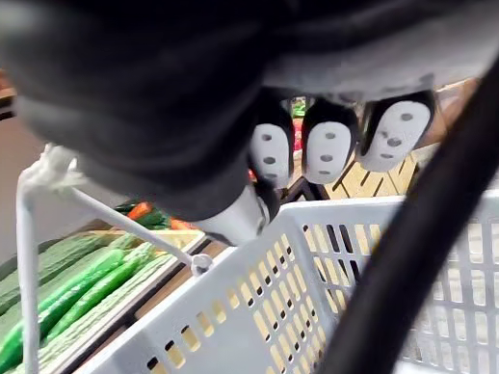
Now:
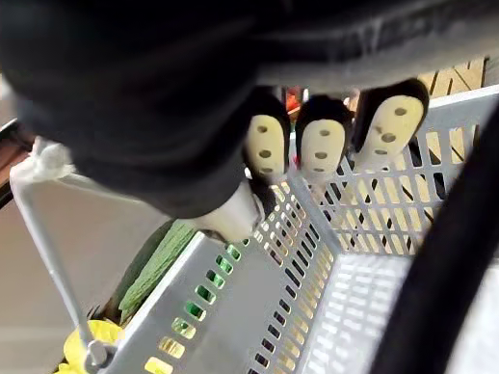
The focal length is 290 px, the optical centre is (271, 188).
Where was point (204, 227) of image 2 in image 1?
on the gripper
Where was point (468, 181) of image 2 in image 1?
on the gripper
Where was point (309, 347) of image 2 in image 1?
out of view
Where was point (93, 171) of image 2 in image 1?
on the gripper
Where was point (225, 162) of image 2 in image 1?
on the gripper
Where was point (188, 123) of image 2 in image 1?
on the gripper
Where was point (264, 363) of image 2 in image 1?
out of view
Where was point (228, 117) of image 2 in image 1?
on the gripper
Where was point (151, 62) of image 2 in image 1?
on the gripper
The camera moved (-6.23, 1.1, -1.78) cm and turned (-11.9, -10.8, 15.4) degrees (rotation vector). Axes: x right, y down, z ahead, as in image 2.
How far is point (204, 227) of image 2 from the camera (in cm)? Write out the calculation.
In image 1: it moves with the camera, so can't triangulate
Depth by eye ≈ 10.4 cm
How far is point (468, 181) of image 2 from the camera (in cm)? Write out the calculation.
In image 1: it moves with the camera, so can't triangulate
Depth by eye ≈ 5.3 cm
